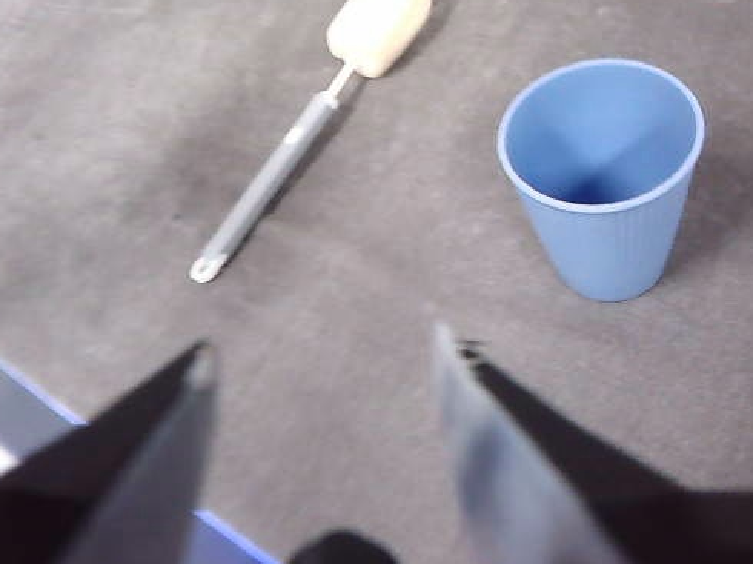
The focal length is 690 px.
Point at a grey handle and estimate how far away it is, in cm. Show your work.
Pixel: (321, 108)
Edge pixels: (196, 281), (330, 94)
Apparent size = √((330 − 196)² + (281 − 94)²) = 230 px
Actual size ≈ 16.5 cm
Depth = focal length × actual size / apparent size = 690 × 16.5 / 230 = 49.5 cm
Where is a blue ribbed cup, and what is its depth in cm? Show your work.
Pixel: (601, 139)
Edge pixels: (559, 274), (623, 60)
Apparent size = √((623 − 559)² + (274 − 60)²) = 223 px
Actual size ≈ 10.9 cm
Depth = focal length × actual size / apparent size = 690 × 10.9 / 223 = 33.7 cm
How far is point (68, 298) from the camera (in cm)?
50.5
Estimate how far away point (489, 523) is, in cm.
10.4
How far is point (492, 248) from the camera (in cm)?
40.6
